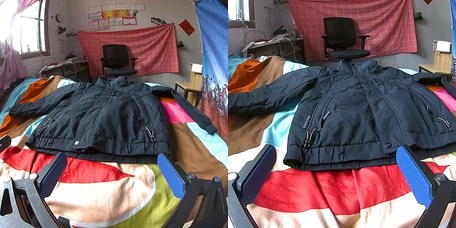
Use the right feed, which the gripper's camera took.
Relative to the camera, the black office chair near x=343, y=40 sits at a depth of 174.2 centimeters.
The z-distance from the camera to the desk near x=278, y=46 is 98.5 centimeters.
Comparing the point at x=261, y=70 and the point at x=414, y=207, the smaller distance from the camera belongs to the point at x=414, y=207.
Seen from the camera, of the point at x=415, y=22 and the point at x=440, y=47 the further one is the point at x=415, y=22.
